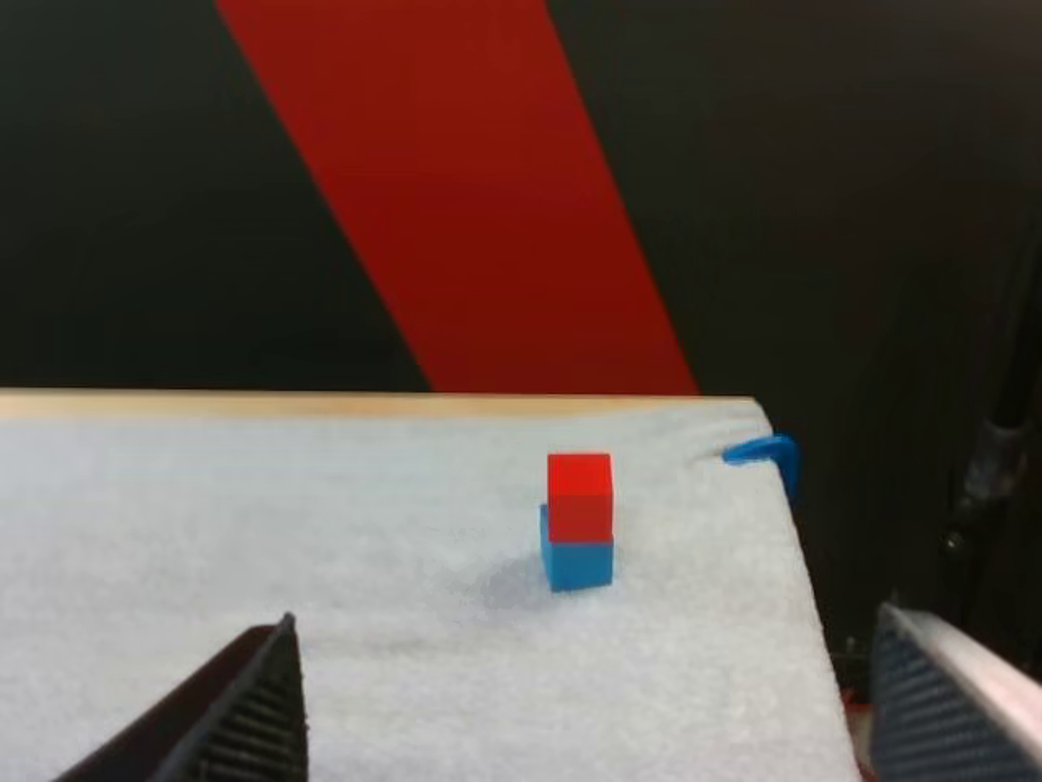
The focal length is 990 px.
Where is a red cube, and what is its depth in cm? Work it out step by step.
Pixel: (577, 476)
Edge pixels: (580, 453), (580, 541)
Size in pixels = 541 - 453 = 88 px
Physical size ≈ 5.3 cm
Distance from the camera = focal length × physical size / size in pixels = 990 × 5.3 / 88 = 59.6 cm
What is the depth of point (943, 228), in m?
1.002
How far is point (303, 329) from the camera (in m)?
1.122
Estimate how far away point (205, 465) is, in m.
0.726
